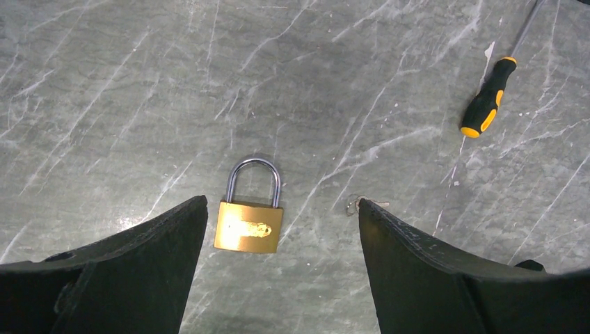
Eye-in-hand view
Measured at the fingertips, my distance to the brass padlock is 7 in.
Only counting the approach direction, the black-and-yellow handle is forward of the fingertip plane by 7 in.
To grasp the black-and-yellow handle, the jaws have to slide right.
